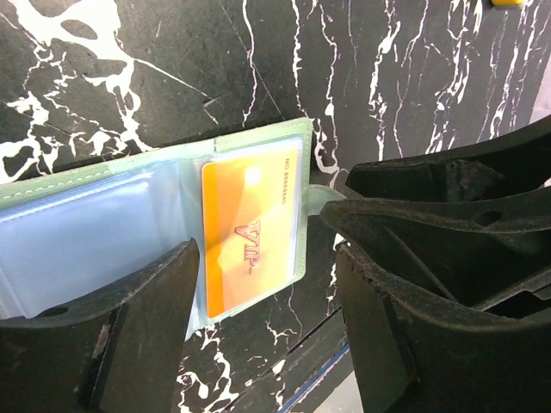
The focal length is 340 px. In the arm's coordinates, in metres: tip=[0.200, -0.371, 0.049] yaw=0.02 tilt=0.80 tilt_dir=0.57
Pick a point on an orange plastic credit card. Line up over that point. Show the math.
Orange plastic credit card: at (250, 208)
Where the gripper would land: (235, 231)
Error right in the picture: about 0.009 m
Error up in the picture: about 0.010 m
Picture right, in the arm's axes = (cos(yaw), sin(yaw)) = (cos(0.02), sin(0.02)) = (1.000, 0.020)
Picture up, in the arm's axes = (-sin(yaw), cos(yaw)) = (-0.020, 1.000)
Move = error right * picture right + error up * picture up = 0.009 * (1.000, 0.020) + 0.010 * (-0.020, 1.000) = (0.009, 0.010) m
Goal = tip + move = (0.200, -0.371) + (0.009, 0.010) = (0.209, -0.361) m
Distance to move = sqrt(0.009^2 + 0.010^2) = 0.013 m
Lined up already (within 0.02 m)? 0.013 < 0.02, so yes
